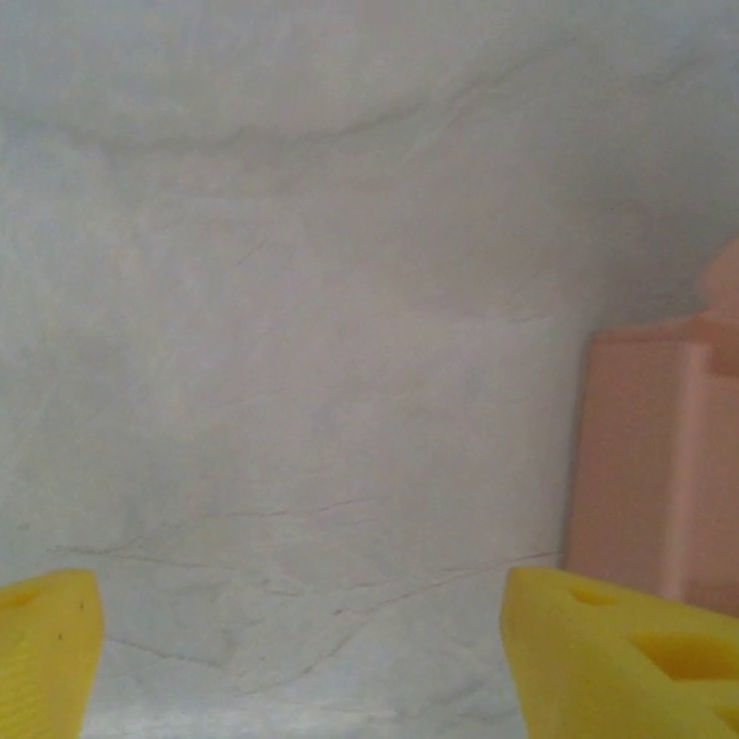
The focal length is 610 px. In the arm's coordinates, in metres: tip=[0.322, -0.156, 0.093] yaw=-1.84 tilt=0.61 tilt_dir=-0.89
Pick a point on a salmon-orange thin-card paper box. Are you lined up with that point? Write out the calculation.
Salmon-orange thin-card paper box: at (685, 470)
Spot straight below the gripper: (192, 511)
Offset right in the picture ~ 0.133 m
Offset up in the picture ~ 0.008 m
Picture right, in the arm's axes = (cos(yaw), sin(yaw)) = (cos(-1.84), sin(-1.84)) = (-0.266, -0.964)
Picture up, in the arm's axes = (-sin(yaw), cos(yaw)) = (0.964, -0.266)
Move = offset right * picture right + offset up * picture up = 0.133 * (-0.266, -0.964) + 0.008 * (0.964, -0.266) = (-0.028, -0.130) m
Goal = tip + move = (0.322, -0.156) + (-0.028, -0.130) = (0.294, -0.286) m
Length of the move = sqrt((-0.028)**2 + (-0.130)**2) = 0.133 m
Lined up (within 0.02 m)? 0.133 >= 0.02, so no
